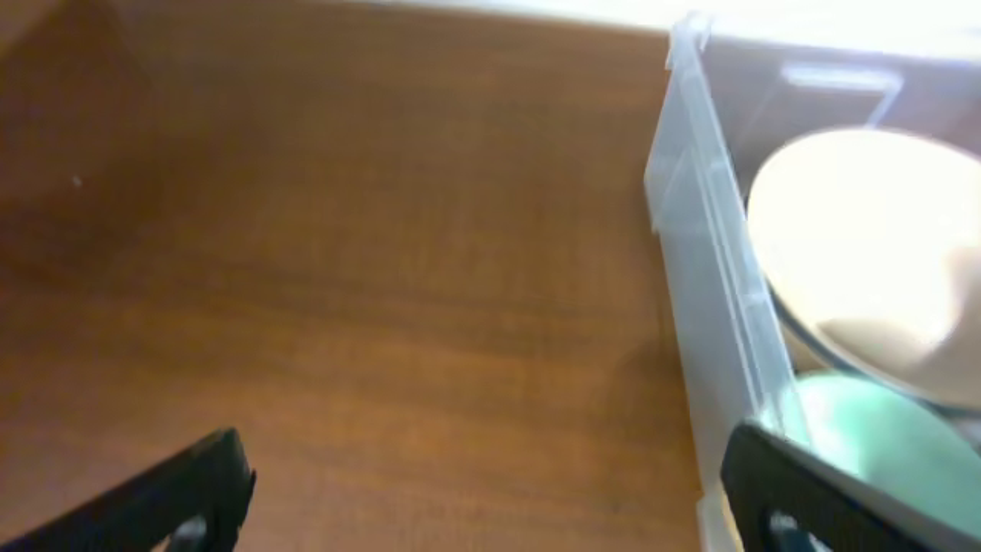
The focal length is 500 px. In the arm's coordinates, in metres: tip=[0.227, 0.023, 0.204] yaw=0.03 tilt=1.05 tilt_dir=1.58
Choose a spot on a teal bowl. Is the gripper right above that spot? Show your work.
Teal bowl: at (888, 451)
Going straight down, the gripper lands: below the image
Offset right in the image ≈ 0.216 m
Offset up in the image ≈ 0.046 m
Image right, in the arm's axes = (cos(yaw), sin(yaw)) = (cos(0.03), sin(0.03)) = (1.000, 0.030)
Image up, in the arm's axes = (-sin(yaw), cos(yaw)) = (-0.030, 1.000)
Move = offset right × image right + offset up × image up = 0.216 × (1.000, 0.030) + 0.046 × (-0.030, 1.000) = (0.215, 0.052) m
Goal = tip + move = (0.227, 0.023) + (0.215, 0.052) = (0.442, 0.075) m
Distance to move = √(0.215² + 0.052²) = 0.221 m
Lined up (within 0.02 m)? 0.221 ≥ 0.02, so no
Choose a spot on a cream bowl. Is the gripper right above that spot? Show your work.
Cream bowl: at (874, 244)
Going straight down, the gripper lands: below the image
Offset right in the image ≈ 0.291 m
Offset up in the image ≈ 0.202 m
Image right, in the arm's axes = (cos(yaw), sin(yaw)) = (cos(0.03), sin(0.03)) = (1.000, 0.030)
Image up, in the arm's axes = (-sin(yaw), cos(yaw)) = (-0.030, 1.000)
Move = offset right × image right + offset up × image up = 0.291 × (1.000, 0.030) + 0.202 × (-0.030, 1.000) = (0.285, 0.211) m
Goal = tip + move = (0.227, 0.023) + (0.285, 0.211) = (0.512, 0.234) m
Distance to move = √(0.285² + 0.211²) = 0.355 m
Lined up (within 0.02 m)? 0.355 ≥ 0.02, so no
